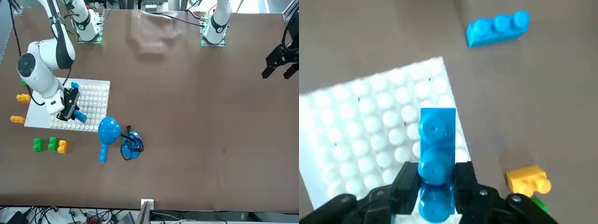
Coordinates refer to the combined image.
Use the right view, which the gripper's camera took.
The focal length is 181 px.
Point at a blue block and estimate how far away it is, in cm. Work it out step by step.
Pixel: (437, 149)
Edge pixels: (436, 185), (437, 108)
Span in pixels = sqrt((437 - 436)^2 + (185 - 108)^2) = 77 px
True span: about 5.5 cm
Depth = focal length * true span / span in pixels = 181 * 5.5 / 77 = 12.9 cm
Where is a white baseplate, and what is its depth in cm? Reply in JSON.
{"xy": [369, 121], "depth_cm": 29.7}
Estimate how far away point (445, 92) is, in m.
0.301
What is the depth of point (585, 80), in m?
0.351
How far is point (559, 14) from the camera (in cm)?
33.8
